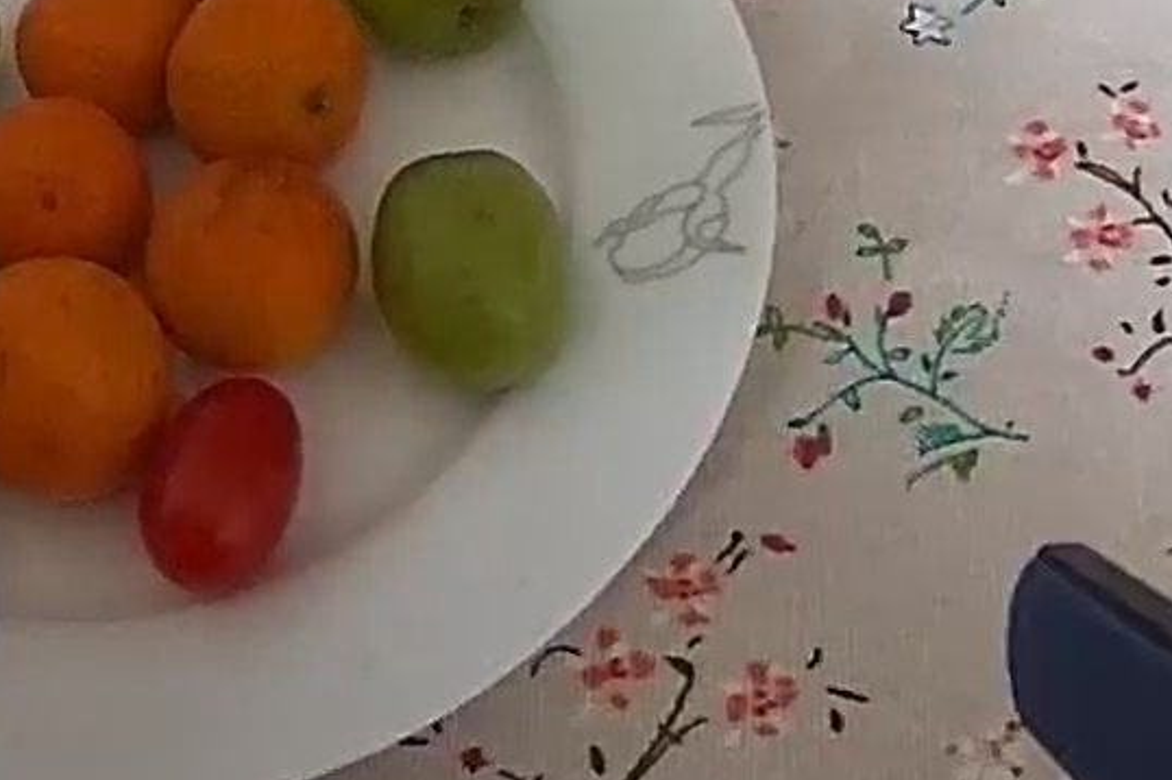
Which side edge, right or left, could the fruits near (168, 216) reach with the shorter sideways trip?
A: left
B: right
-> A
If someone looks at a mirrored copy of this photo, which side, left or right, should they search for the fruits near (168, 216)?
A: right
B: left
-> A
